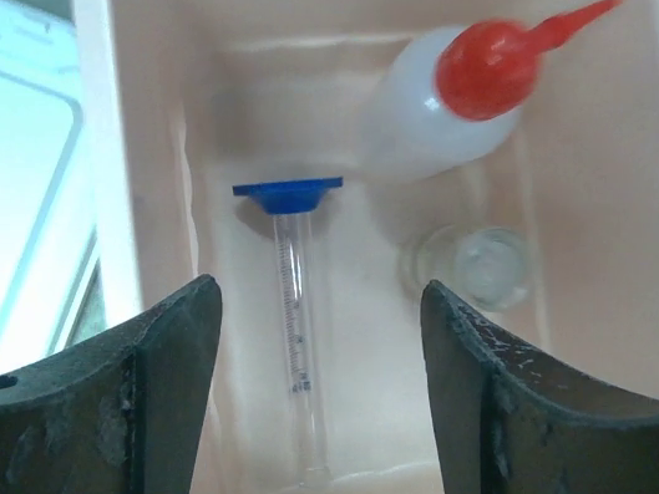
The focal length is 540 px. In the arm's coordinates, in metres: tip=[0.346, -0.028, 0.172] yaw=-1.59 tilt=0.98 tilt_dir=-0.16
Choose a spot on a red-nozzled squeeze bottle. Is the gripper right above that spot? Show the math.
Red-nozzled squeeze bottle: pixel (452, 92)
Where the gripper would land: (274, 276)
Offset right in the picture ≈ 0.057 m
Offset up in the picture ≈ 0.072 m
Picture right, in the arm's axes = (cos(yaw), sin(yaw)) = (cos(-1.59), sin(-1.59)) = (-0.019, -1.000)
Picture up, in the arm's axes = (-sin(yaw), cos(yaw)) = (1.000, -0.019)
Move = offset right · picture right + offset up · picture up = 0.057 · (-0.019, -1.000) + 0.072 · (1.000, -0.019) = (0.071, -0.058) m
New position = tip + move = (0.346, -0.028) + (0.071, -0.058) = (0.417, -0.086) m
Length of the move = √(0.071² + (-0.058)²) = 0.092 m
Lined up (within 0.02 m)? 0.092 ≥ 0.02, so no
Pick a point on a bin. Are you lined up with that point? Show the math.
Bin: pixel (95, 111)
Where the gripper would land: (274, 276)
Offset right in the picture ≈ -0.066 m
Offset up in the picture ≈ 0.052 m
Picture right, in the arm's axes = (cos(yaw), sin(yaw)) = (cos(-1.59), sin(-1.59)) = (-0.019, -1.000)
Picture up, in the arm's axes = (-sin(yaw), cos(yaw)) = (1.000, -0.019)
Move = offset right · picture right + offset up · picture up = -0.066 · (-0.019, -1.000) + 0.052 · (1.000, -0.019) = (0.053, 0.065) m
New position = tip + move = (0.346, -0.028) + (0.053, 0.065) = (0.399, 0.037) m
Length of the move = √(0.053² + 0.065²) = 0.084 m
Lined up (within 0.02 m)? 0.084 ≥ 0.02, so no
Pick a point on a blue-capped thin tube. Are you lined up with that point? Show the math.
Blue-capped thin tube: pixel (294, 299)
Where the gripper would land: (274, 276)
Offset right in the picture ≈ 0.011 m
Offset up in the picture ≈ -0.013 m
Picture right, in the arm's axes = (cos(yaw), sin(yaw)) = (cos(-1.59), sin(-1.59)) = (-0.019, -1.000)
Picture up, in the arm's axes = (-sin(yaw), cos(yaw)) = (1.000, -0.019)
Move = offset right · picture right + offset up · picture up = 0.011 · (-0.019, -1.000) + (-0.013) · (1.000, -0.019) = (-0.013, -0.011) m
New position = tip + move = (0.346, -0.028) + (-0.013, -0.011) = (0.333, -0.039) m
Length of the move = √((-0.013)² + (-0.011)²) = 0.017 m
Lined up (within 0.02 m)? 0.017 < 0.02, so yes
